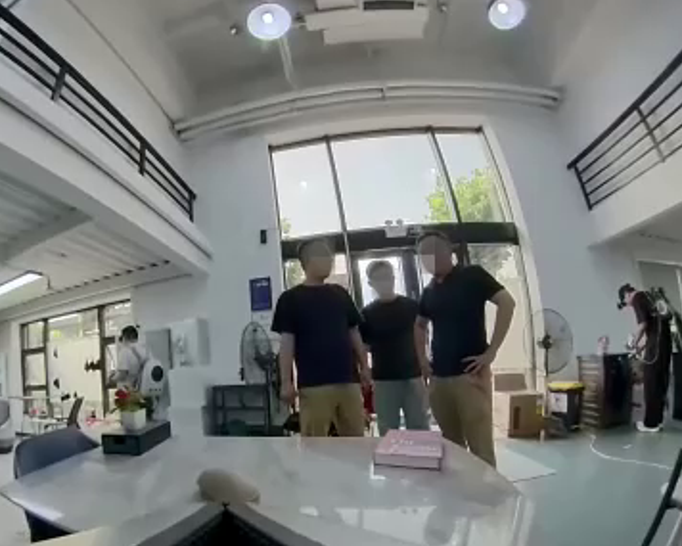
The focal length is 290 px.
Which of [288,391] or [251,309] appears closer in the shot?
[288,391]

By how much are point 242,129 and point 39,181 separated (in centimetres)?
360.1

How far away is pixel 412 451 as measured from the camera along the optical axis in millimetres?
643

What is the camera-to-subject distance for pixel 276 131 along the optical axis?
4.504m

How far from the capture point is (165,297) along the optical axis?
11.898ft

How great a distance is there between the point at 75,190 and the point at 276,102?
333.1 centimetres

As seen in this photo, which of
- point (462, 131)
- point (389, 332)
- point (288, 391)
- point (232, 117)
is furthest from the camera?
point (462, 131)

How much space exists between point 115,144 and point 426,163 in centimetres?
421.1

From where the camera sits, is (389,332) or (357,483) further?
(389,332)

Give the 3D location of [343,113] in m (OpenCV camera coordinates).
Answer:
(0.157, -2.447, 4.627)

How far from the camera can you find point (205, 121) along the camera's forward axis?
4.090 m

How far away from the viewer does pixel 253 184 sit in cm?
421.0

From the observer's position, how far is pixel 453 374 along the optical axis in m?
1.538

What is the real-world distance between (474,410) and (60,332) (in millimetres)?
6005

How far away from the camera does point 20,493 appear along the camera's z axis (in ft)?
0.761

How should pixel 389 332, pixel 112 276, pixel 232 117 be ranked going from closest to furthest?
pixel 389 332
pixel 112 276
pixel 232 117

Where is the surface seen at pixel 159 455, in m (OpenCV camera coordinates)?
(-0.509, 0.525, 0.616)

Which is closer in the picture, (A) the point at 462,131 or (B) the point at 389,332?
(B) the point at 389,332

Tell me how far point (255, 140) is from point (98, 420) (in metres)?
5.128

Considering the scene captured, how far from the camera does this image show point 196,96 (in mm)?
4398

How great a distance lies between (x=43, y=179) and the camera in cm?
130.0

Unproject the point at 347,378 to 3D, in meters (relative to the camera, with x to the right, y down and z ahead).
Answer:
(0.061, 0.597, 1.650)

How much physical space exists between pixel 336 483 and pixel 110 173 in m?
2.582
